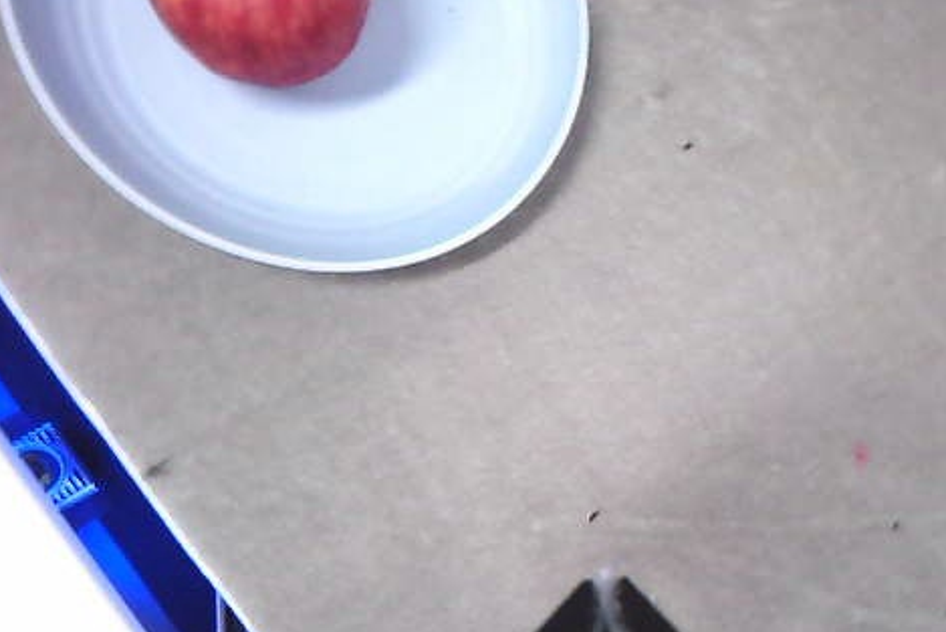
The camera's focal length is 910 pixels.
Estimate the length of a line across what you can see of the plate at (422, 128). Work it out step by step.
Real span ~ 18.4 cm
Edge pixels: (43, 109), (579, 109)
Span in the image = 579 - 43 = 536 px
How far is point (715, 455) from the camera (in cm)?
39.7
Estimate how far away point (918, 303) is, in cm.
43.6
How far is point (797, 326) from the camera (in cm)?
41.3
